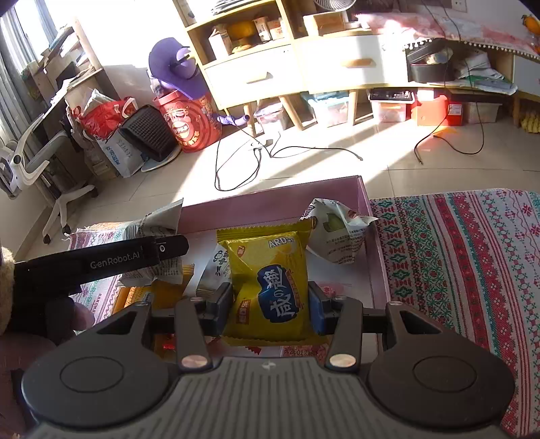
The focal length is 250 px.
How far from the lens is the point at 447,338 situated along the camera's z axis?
0.175 feet

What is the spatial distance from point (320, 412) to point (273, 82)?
101.3 cm

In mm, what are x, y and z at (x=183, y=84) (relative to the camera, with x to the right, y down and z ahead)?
(-374, -637, 931)

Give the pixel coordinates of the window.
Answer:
[30,37]

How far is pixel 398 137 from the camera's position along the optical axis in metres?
0.830

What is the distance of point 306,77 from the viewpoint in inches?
32.04

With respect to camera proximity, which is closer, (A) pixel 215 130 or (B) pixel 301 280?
(B) pixel 301 280

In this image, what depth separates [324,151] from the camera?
2.951ft

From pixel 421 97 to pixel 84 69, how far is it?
1915 millimetres

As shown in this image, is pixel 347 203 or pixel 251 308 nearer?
pixel 251 308

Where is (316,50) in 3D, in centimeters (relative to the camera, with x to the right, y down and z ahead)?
(17.3, -63.4, 71.4)

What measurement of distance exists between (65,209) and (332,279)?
1.739 meters

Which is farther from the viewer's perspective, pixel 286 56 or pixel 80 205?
pixel 80 205

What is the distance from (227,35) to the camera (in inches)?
30.52

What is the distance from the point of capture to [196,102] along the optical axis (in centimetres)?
105.5

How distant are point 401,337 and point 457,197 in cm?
25.1

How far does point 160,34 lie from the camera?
91.8 cm

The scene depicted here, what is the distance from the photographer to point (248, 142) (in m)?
1.088
